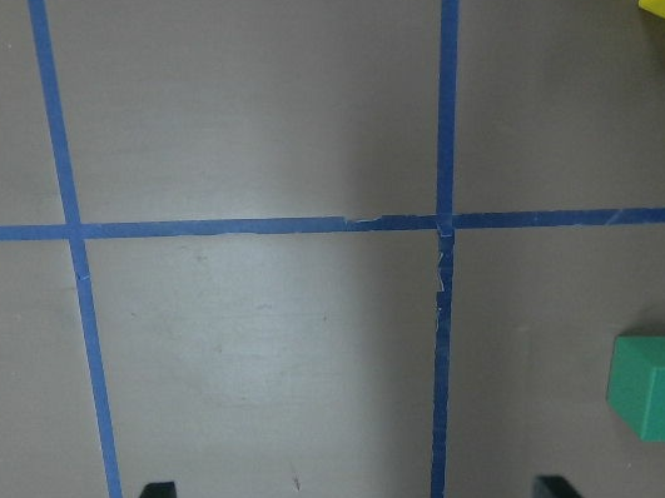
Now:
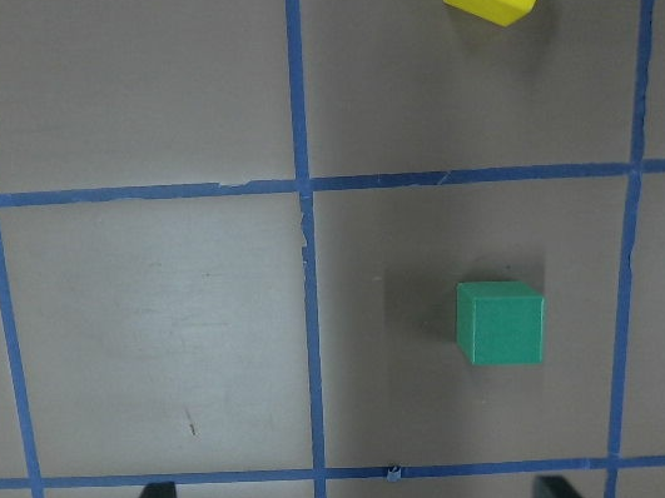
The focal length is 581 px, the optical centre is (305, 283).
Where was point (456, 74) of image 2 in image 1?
[643, 95]
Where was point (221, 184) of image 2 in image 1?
[346, 219]
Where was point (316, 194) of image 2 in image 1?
[458, 232]
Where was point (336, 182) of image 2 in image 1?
[484, 219]
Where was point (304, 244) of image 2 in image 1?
[440, 288]
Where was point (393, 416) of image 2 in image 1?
[525, 477]
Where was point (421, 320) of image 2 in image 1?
[568, 377]
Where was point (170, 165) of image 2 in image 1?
[289, 196]
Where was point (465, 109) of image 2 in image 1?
[649, 137]
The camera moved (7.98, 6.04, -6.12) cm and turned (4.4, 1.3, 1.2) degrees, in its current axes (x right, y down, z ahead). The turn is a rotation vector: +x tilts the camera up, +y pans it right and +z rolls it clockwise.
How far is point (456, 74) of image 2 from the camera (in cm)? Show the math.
Same point in image 1: (643, 95)
Lens distortion: small
Corrected for the turn = (643, 95) rotated by (-4.4, -1.3, -1.2) degrees = (615, 139)
Disparity in x = 615 - 456 = 159 px
Pixels from centre = 615 - 305 = 310 px
Depth = (focal length * move right - pixels from centre * move ahead) / disparity = (581 * 7.98 - 310 * (-6.12)) / 159 = (4636.38 - (-1897.2)) / 159 = 6533.58 / 159 = 41.1 cm
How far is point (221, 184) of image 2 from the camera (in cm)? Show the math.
Same point in image 1: (346, 219)
Lens distortion: small
Corrected for the turn = (346, 219) rotated by (-4.4, -1.3, -1.2) degrees = (332, 263)
Disparity in x = 332 - 221 = 111 px
Pixels from centre = 332 - 305 = 27 px
Depth = (focal length * move right - pixels from centre * move ahead) / disparity = (581 * 7.98 - 27 * (-6.12)) / 111 = (4636.38 - (-165.24)) / 111 = 4801.62 / 111 = 43.3 cm
